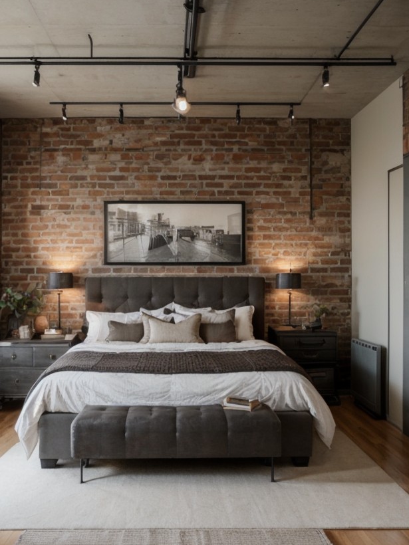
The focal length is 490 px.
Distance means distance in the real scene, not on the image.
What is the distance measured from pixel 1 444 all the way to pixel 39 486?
114 cm

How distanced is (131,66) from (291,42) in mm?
1513

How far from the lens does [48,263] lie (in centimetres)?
623

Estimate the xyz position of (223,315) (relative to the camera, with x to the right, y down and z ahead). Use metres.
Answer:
(0.22, 0.49, 5.60)

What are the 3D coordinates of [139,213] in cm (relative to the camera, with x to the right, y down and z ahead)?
(-81, -74, 621)

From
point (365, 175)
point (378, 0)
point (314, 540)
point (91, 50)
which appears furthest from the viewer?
point (365, 175)

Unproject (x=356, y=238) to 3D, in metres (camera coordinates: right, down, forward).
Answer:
(1.91, -0.43, 6.08)

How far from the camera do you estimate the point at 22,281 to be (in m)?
6.23

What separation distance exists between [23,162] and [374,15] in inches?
176

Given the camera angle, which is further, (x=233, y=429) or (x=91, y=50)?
(x=91, y=50)

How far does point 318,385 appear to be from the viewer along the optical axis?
564 cm

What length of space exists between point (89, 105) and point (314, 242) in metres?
3.22

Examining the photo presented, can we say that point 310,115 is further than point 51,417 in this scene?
Yes

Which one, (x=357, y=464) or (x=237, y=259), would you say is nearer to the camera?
(x=357, y=464)

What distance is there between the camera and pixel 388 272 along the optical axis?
5115mm

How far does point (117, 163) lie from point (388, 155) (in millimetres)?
3259

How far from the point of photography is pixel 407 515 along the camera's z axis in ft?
9.82

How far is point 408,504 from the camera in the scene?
10.3 feet

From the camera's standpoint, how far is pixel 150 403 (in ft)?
12.7

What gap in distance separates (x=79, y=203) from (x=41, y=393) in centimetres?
301

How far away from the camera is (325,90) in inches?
207

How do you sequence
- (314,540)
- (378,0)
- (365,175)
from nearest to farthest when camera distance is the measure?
(314,540) → (378,0) → (365,175)

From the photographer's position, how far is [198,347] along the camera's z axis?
4.95 meters
